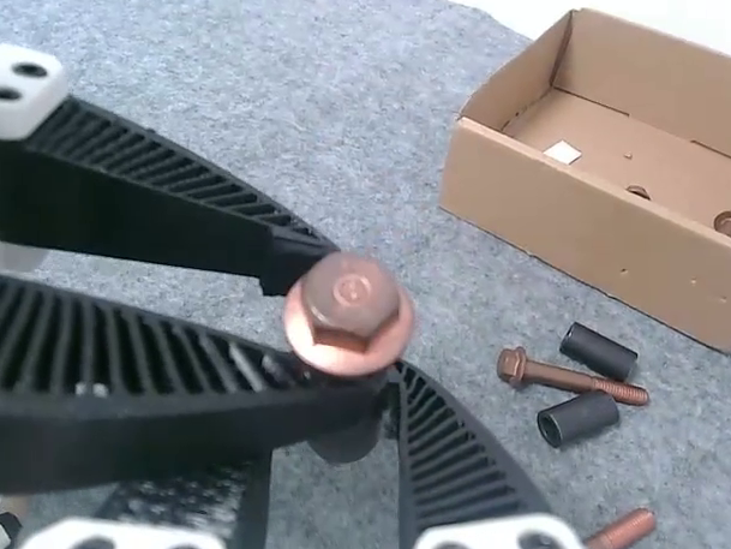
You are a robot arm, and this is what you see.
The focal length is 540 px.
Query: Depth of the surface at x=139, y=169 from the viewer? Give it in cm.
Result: The camera is 11.5 centimeters from the surface at x=139, y=169.
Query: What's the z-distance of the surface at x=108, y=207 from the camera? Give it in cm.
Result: Estimated at 11.2 centimeters.
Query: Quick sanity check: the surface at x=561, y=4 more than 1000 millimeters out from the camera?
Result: no
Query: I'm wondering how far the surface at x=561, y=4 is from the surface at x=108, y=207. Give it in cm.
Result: Just about 47.5 centimeters.
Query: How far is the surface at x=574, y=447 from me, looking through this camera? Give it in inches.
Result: About 10.3 inches from the camera.
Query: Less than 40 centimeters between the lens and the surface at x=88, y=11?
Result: no
